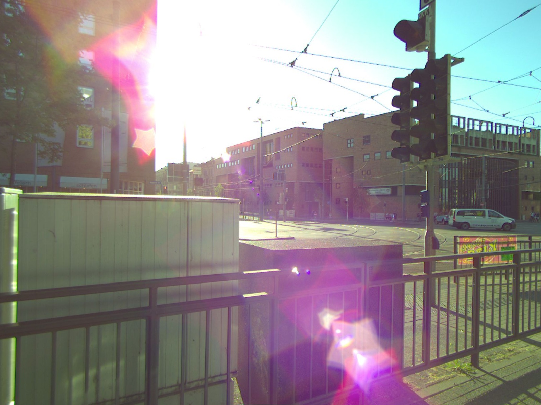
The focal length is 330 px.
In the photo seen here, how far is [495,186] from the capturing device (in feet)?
222

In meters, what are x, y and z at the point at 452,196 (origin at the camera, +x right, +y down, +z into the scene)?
(35.55, -1.16, 65.68)

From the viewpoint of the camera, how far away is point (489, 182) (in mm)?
66860

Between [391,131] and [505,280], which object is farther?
[505,280]

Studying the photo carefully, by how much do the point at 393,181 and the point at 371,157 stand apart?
6.88 m

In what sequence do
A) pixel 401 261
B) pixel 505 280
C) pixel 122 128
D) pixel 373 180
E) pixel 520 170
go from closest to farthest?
1. pixel 505 280
2. pixel 401 261
3. pixel 122 128
4. pixel 373 180
5. pixel 520 170

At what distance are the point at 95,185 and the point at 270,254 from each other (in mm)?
19391

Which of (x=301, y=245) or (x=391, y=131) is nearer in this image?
(x=391, y=131)

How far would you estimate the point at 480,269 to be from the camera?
7.58 meters

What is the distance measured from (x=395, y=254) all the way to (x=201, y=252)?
6645 mm

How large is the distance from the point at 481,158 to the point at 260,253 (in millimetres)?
69877

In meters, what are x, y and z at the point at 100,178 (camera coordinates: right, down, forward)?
(-13.03, -1.78, 25.27)

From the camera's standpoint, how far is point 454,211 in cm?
3026

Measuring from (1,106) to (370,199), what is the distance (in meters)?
63.9

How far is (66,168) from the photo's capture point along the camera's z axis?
24.4 meters

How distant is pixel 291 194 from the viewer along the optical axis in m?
79.0

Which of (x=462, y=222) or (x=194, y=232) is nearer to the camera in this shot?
(x=194, y=232)

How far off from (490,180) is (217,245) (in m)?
70.6

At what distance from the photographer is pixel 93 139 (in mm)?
25370

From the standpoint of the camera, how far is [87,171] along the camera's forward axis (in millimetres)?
25100

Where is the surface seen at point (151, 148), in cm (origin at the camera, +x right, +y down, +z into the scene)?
(-985, -427, 2743)

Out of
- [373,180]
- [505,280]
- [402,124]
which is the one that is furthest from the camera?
[373,180]

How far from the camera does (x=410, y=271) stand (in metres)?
8.49
